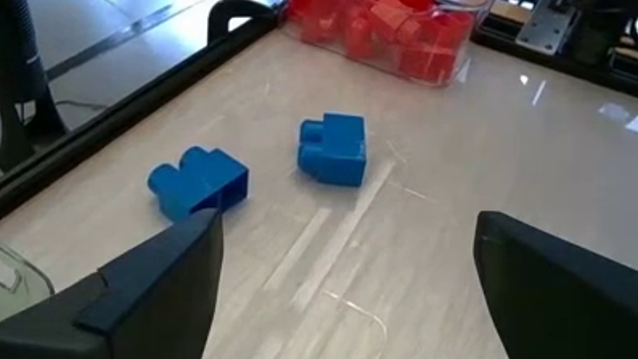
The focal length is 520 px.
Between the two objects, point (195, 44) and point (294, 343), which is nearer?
point (294, 343)

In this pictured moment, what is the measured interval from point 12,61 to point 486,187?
1.334 metres

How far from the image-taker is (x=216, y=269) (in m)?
0.104

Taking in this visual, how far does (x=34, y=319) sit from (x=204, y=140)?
0.438 m

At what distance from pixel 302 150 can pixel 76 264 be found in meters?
0.203

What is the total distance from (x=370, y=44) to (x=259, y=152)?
212 mm

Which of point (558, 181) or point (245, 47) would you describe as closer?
point (558, 181)

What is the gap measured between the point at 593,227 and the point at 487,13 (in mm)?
335

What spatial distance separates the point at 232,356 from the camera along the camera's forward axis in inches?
13.47

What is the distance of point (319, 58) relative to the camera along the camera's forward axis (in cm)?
62.2

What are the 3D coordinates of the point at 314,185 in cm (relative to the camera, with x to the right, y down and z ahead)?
(-0.5, 0.5, 46.5)

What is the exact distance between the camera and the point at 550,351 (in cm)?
8.4

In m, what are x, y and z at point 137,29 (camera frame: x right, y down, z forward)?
(-0.829, -0.679, 2.283)

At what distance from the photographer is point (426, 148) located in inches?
20.60

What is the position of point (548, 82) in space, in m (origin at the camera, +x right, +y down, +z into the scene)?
(0.279, -0.118, 0.642)

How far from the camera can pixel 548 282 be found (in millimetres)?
83

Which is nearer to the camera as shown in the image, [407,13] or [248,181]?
[248,181]

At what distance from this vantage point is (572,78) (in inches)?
25.91

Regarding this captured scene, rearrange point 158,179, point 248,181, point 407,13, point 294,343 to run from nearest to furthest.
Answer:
point 294,343
point 158,179
point 248,181
point 407,13

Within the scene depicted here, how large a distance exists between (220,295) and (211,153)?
12.0cm

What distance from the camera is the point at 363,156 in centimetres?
44.8

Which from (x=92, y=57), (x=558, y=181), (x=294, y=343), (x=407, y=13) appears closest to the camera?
(x=294, y=343)

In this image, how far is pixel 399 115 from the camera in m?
0.559
